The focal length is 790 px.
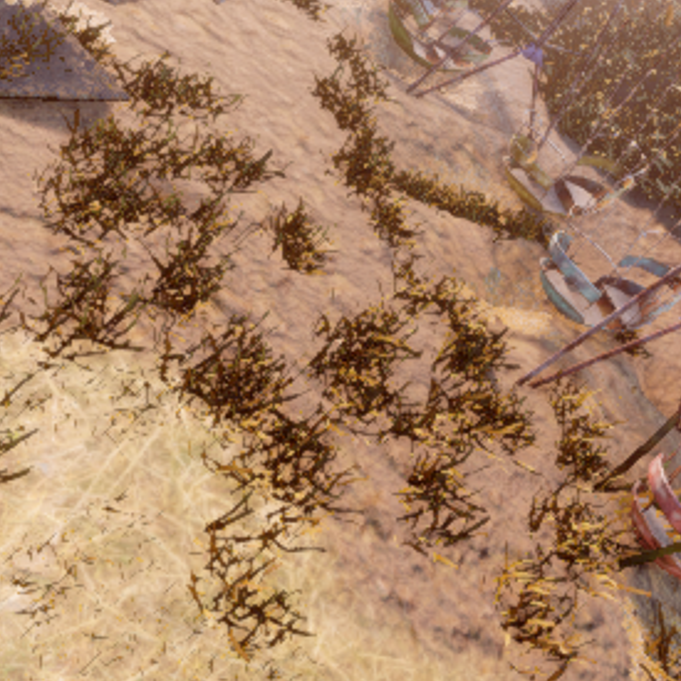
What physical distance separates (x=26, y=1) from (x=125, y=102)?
54.3 inches

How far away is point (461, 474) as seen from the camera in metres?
7.74

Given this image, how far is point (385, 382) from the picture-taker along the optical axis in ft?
26.1

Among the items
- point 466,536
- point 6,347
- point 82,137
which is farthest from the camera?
point 82,137

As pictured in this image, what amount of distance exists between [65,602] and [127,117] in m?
4.96

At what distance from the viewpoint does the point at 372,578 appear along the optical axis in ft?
21.4

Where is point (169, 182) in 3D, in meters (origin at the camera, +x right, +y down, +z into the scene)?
(-1.70, -1.65, 8.11)

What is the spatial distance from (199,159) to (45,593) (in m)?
4.37

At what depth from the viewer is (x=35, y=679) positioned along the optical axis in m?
5.00

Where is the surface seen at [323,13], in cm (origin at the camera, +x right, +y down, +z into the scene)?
(-32, -552, 1269)

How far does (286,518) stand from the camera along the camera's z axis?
6.37 meters

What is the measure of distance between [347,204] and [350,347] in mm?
2496

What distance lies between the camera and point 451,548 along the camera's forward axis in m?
7.12

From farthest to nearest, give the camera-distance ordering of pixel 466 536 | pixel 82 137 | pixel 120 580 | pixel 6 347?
pixel 82 137, pixel 466 536, pixel 6 347, pixel 120 580

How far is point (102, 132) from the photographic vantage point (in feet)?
25.5

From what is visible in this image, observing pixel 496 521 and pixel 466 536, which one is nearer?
pixel 466 536

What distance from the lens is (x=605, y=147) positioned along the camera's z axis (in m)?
15.3

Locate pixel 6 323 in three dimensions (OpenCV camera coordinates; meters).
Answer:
(-2.38, -0.20, 6.19)

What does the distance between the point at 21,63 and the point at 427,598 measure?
19.9 feet

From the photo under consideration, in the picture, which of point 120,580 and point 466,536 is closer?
point 120,580

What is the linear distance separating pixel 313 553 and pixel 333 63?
8.07m

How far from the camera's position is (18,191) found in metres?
6.99

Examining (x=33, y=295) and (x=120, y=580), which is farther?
(x=33, y=295)
